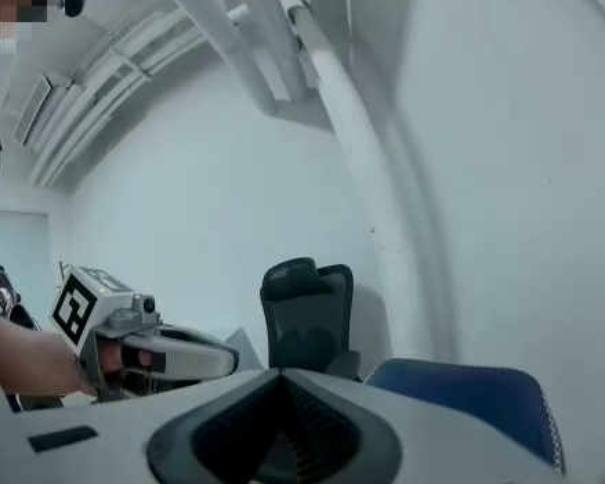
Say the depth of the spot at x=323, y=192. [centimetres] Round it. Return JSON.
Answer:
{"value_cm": 107}
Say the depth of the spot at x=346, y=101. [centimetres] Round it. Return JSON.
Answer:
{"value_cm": 56}
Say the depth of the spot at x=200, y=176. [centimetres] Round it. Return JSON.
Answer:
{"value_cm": 123}
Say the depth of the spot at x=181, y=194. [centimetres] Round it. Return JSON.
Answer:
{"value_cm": 126}
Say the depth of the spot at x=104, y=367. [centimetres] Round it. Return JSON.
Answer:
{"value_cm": 12}
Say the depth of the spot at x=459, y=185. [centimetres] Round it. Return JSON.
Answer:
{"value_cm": 47}
